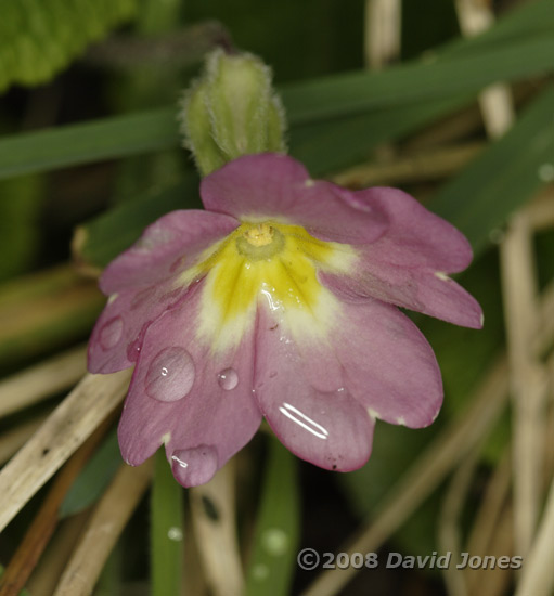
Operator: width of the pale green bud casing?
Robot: Around 8 millimetres.
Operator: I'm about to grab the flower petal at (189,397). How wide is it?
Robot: Around 9 millimetres.
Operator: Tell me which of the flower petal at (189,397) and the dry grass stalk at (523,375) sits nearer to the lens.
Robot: The flower petal.
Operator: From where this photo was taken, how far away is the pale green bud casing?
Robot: Around 97 millimetres.
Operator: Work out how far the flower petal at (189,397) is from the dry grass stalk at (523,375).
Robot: Around 39 millimetres.
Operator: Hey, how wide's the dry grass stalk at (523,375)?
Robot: Around 3 millimetres.
